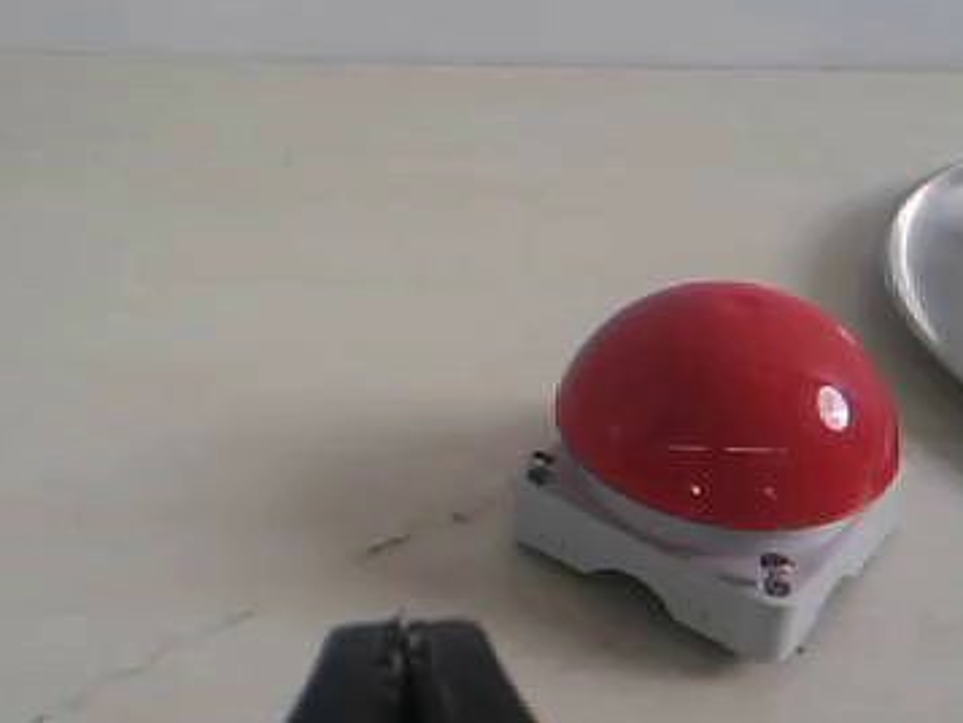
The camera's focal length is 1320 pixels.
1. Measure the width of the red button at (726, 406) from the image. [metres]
The red button at (726, 406): about 0.089 metres.
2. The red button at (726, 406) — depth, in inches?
Around 12.5 inches.
